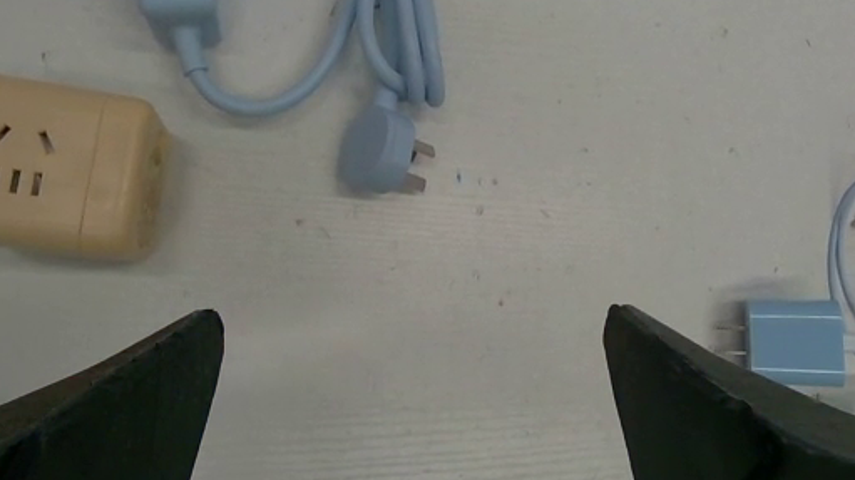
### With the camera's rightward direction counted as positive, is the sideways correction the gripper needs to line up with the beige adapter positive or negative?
negative

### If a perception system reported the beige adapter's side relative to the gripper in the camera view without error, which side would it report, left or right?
left

